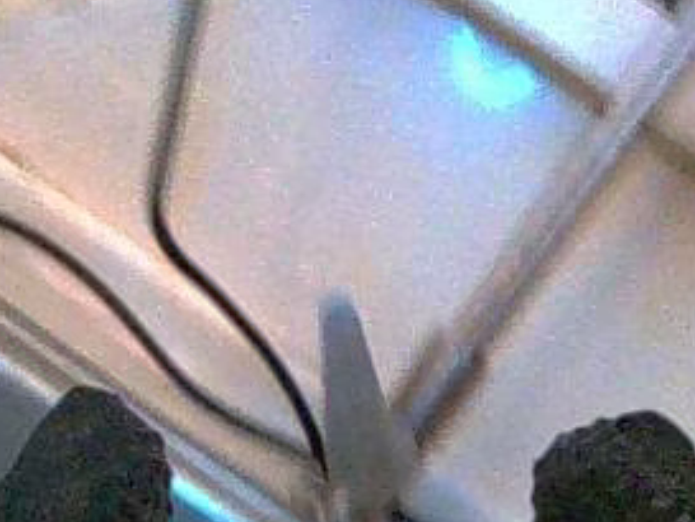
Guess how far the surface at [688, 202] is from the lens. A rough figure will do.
The surface at [688, 202] appears at a camera distance of 420 mm.
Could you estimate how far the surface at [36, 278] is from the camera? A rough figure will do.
In this image, the depth of the surface at [36, 278] is roughly 437 mm.
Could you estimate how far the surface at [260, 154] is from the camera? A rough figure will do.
Looking through the camera, the surface at [260, 154] is about 445 mm away.
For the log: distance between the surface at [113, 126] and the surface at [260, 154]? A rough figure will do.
The Euclidean distance from the surface at [113, 126] to the surface at [260, 154] measures 68 mm.
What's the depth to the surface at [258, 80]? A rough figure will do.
The surface at [258, 80] sits 442 mm from the camera.
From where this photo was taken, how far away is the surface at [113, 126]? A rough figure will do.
The camera depth at the surface at [113, 126] is 453 mm.
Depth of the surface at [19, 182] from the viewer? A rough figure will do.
The distance between the lens and the surface at [19, 182] is 456 mm.
